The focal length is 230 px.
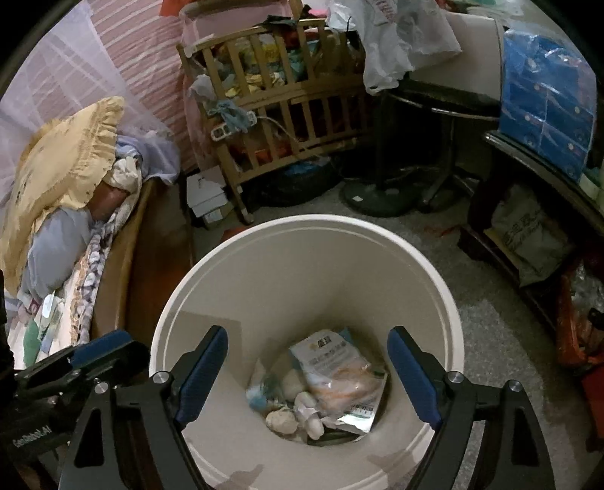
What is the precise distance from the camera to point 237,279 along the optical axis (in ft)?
0.865

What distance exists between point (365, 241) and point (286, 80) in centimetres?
82.2

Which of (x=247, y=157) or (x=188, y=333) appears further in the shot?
(x=247, y=157)

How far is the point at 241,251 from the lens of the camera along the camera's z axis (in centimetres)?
25.1

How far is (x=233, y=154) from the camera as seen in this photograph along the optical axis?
32.92 inches

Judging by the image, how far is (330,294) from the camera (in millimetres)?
322

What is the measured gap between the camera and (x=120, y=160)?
38.0 cm

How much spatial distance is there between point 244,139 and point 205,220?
1.405ft

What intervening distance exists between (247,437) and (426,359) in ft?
0.778

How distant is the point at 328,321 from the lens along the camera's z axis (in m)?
0.372

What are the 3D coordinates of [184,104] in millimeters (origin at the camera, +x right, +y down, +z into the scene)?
(-709, -973, 1000)

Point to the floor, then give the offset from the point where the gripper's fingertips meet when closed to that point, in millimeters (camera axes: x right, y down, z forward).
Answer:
[491, 339], offset (551, 178, 367)

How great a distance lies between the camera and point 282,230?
0.828ft

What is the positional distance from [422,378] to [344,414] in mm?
261

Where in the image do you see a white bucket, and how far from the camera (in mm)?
[434,271], 173 mm

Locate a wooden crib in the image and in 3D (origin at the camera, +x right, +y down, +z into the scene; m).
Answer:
[287, 113], at (-0.064, -0.603, 0.770)

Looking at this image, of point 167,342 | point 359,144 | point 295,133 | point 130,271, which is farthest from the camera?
point 359,144

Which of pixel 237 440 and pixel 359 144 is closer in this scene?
pixel 237 440

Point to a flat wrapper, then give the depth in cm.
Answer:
(340,377), 31.0 cm

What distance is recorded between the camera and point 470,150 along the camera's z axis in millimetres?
759

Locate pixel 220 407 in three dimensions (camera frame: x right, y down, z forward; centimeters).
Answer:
(-9.8, 16.5, 22.5)
